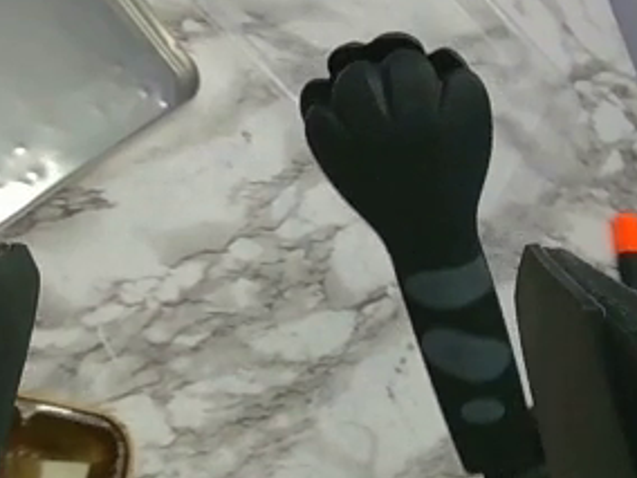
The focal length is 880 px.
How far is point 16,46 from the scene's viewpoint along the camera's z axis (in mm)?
468

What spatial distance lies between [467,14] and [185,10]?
0.268 metres

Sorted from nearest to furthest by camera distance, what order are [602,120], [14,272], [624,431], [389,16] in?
[624,431], [14,272], [389,16], [602,120]

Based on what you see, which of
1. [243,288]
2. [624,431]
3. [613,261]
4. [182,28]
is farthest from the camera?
[613,261]

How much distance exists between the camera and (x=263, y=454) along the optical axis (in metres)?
0.479

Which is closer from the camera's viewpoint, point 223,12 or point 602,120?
point 223,12

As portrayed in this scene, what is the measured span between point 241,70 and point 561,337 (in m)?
0.452

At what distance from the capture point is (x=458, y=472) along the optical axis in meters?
0.550

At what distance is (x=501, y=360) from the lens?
9.48 inches

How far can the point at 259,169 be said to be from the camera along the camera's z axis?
0.537 meters

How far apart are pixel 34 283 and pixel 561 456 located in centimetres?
9.0

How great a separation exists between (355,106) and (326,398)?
12.75 inches

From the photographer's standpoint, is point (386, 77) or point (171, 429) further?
point (171, 429)

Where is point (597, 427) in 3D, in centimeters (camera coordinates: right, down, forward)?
(3.5, 2.3, 11.2)

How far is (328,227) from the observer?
0.554 m

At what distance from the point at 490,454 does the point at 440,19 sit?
19.52 inches

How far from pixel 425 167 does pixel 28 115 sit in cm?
30.8

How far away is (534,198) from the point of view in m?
0.680

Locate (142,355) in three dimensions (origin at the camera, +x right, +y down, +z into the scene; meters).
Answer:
(-0.090, 0.059, 0.458)

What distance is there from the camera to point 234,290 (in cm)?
50.1

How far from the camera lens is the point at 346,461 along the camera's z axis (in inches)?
19.97

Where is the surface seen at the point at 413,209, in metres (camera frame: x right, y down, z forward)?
(0.024, -0.007, 0.218)

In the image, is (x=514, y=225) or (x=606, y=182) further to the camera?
(x=606, y=182)
